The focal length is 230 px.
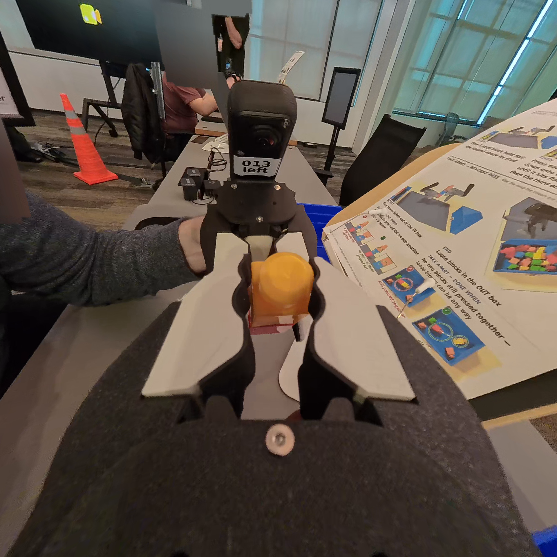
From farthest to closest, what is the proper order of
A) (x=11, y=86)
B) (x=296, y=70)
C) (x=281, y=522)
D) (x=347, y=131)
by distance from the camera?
(x=347, y=131) → (x=296, y=70) → (x=11, y=86) → (x=281, y=522)

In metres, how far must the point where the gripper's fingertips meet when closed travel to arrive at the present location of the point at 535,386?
0.192

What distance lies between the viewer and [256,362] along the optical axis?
386mm

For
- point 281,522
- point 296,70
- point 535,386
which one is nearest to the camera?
point 281,522

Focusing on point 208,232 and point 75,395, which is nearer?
point 208,232

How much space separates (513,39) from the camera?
3.967 m

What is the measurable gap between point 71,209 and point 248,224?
253.6cm

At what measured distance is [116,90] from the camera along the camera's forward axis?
356.5 centimetres

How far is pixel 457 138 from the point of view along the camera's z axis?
15.677 ft

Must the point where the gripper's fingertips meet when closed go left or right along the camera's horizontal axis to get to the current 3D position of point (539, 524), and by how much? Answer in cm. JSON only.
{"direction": "right", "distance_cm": 31.0}

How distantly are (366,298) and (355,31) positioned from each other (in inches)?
226.60

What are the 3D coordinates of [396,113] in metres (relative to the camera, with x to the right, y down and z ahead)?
(2.288, -3.214, 4.546)

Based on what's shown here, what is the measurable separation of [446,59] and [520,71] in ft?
4.684

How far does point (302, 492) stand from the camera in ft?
0.139

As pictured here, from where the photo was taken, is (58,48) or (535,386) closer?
(535,386)

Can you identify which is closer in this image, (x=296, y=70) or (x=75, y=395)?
(x=75, y=395)

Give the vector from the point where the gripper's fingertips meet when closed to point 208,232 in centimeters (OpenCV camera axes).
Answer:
(-6.0, -2.8, 5.2)

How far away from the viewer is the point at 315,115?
453.1 cm

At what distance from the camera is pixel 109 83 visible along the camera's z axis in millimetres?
2856

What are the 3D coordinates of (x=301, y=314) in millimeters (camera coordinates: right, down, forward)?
(12, 20, 125)

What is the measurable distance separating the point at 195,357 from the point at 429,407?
6.5 cm

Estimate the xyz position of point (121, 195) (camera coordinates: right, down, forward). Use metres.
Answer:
(-1.525, -0.802, 2.272)

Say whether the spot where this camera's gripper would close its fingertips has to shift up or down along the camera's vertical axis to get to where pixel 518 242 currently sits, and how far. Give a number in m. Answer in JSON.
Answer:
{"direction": "up", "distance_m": 0.022}

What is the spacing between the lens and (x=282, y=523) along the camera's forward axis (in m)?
0.039

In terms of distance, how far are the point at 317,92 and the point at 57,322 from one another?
17.997 ft

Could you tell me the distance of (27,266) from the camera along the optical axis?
0.306 m

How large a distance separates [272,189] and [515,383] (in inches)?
9.42
